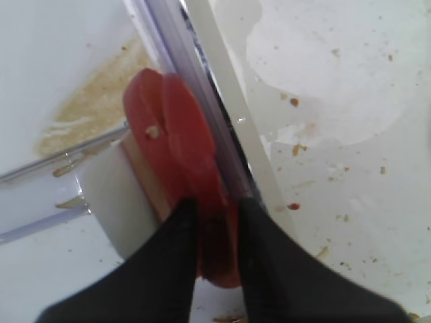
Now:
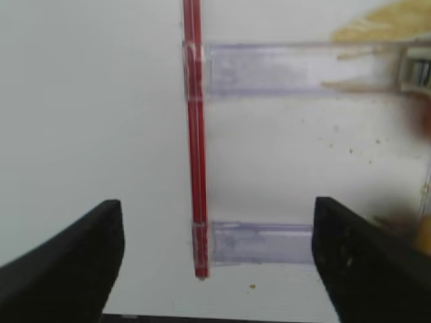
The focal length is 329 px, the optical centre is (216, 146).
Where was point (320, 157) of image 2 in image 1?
hidden
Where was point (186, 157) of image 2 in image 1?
out of view
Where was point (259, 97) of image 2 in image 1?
[6, 239]
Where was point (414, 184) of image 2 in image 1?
hidden
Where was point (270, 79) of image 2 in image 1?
[3, 218]
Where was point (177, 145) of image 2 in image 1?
out of view
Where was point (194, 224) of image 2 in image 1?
out of view
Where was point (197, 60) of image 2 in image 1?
out of view
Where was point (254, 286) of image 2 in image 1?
out of view
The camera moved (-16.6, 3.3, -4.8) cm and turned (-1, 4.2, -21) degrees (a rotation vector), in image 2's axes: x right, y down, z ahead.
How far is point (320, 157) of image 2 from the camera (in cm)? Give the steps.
Same point in image 1: hidden, so can't triangulate
Estimated depth ≈ 23.1 cm
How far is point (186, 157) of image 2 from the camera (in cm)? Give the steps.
Same point in image 1: out of view, so can't triangulate
Estimated depth ≈ 23.9 cm
